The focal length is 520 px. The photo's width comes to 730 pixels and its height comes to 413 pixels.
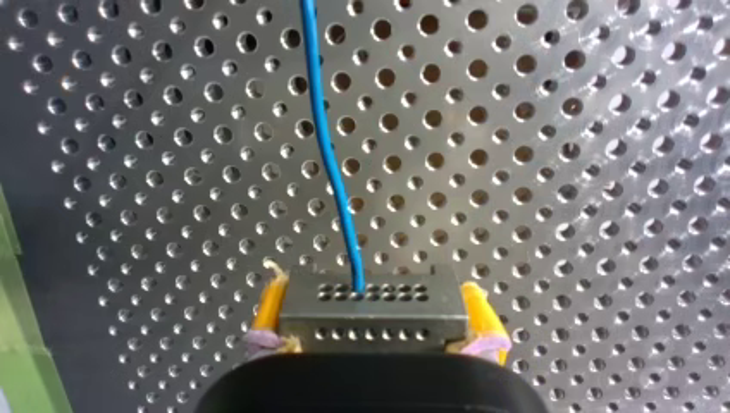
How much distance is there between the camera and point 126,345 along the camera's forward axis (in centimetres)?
30.8

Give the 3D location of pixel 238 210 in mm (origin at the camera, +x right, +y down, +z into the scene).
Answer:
(-67, -5, 269)

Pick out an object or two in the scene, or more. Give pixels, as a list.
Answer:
- blue cable [327, 147]
- black multi-hole connector [374, 319]

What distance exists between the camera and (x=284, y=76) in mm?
236

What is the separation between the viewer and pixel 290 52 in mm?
232

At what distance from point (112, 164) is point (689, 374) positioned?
12.72 inches

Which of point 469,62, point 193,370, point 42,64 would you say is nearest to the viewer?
point 469,62

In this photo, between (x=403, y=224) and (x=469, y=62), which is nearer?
(x=469, y=62)

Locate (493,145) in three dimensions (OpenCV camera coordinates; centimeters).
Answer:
(5.8, -3.5, 23.9)

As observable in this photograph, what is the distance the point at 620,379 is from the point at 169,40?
0.942 ft

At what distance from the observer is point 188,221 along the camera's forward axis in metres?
0.27

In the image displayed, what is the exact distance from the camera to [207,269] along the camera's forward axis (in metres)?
0.28

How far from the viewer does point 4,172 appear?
0.27m

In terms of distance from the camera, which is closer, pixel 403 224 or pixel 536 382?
pixel 403 224

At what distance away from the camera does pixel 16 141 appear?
0.26 metres

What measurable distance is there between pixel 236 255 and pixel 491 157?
0.460 ft

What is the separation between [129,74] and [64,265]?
0.12m

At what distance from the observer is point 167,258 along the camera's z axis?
0.28m
